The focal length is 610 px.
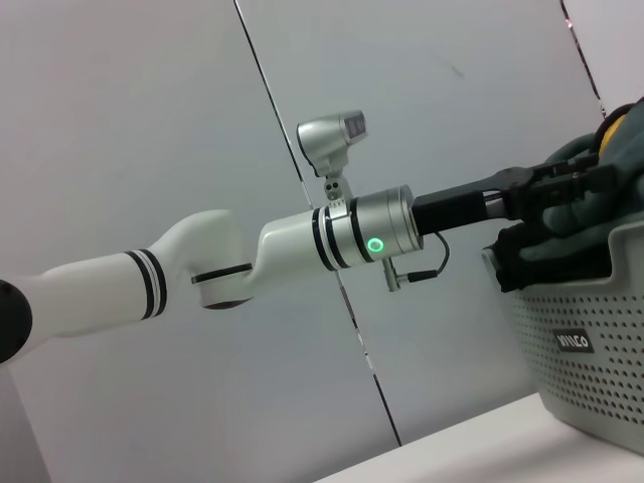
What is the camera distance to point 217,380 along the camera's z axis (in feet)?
2.482

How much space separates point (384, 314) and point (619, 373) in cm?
32.3

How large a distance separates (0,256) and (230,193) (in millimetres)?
277

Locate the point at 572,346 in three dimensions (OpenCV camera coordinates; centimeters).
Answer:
(21.3, 9.1, 53.8)

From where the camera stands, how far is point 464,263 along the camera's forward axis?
0.768 m

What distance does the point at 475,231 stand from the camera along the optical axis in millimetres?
768

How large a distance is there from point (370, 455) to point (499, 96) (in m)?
0.477

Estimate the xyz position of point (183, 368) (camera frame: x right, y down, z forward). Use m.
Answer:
(-0.178, 0.155, 0.753)

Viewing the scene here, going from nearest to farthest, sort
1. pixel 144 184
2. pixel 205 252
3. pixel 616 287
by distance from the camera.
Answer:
pixel 616 287 < pixel 205 252 < pixel 144 184

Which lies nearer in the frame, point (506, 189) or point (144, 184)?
point (506, 189)

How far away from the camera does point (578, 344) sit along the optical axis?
1.723ft

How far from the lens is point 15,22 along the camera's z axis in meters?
0.715

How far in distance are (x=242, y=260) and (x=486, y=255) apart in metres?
0.269

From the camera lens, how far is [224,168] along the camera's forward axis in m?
0.744

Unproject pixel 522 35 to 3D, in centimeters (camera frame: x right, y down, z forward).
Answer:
(24.3, -26.0, 77.0)

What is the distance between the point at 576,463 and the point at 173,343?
1.523ft

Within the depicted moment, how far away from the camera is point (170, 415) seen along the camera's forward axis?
75.3 centimetres

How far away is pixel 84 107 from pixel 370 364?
466 mm

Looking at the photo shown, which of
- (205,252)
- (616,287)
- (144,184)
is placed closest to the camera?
(616,287)

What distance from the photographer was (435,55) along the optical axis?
0.762 meters

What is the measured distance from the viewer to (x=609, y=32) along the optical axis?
71.3 centimetres

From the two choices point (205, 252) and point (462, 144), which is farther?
point (462, 144)

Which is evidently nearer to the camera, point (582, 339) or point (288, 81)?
point (582, 339)
